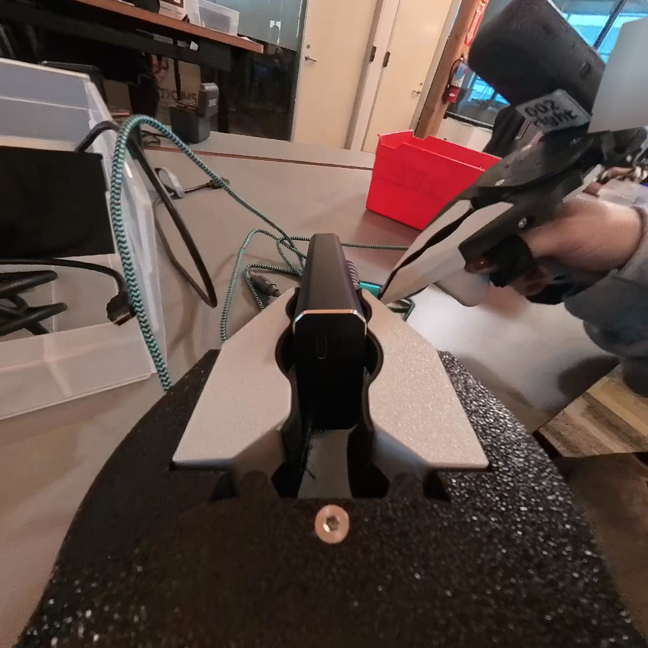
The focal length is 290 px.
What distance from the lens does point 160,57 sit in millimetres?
1289

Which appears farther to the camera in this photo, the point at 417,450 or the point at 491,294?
the point at 491,294

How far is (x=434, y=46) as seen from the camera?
159.20 inches

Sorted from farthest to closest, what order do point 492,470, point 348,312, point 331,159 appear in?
point 331,159 > point 348,312 > point 492,470

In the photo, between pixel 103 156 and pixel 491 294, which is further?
pixel 491 294

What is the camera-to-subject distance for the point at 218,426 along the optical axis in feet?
0.232

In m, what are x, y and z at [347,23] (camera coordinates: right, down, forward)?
(0.285, -3.530, 3.376)

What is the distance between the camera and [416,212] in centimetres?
43.0

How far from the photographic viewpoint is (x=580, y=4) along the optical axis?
358.2 centimetres

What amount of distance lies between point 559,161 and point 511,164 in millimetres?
44

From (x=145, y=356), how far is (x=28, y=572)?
81 mm

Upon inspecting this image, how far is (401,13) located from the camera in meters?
3.537

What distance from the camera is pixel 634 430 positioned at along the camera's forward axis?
1.242m

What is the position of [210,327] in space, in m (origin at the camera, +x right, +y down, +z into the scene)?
(-0.080, 0.002, 0.209)

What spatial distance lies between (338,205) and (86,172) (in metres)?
0.331

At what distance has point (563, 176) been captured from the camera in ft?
0.546

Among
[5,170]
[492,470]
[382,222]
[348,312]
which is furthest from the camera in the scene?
[382,222]

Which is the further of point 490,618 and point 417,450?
point 417,450

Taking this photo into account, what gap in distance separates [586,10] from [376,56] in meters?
2.694

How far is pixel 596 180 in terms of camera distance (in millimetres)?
1344

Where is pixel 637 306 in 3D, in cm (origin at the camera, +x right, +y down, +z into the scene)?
(21.9, -1.2, 20.0)

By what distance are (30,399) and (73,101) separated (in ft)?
0.965
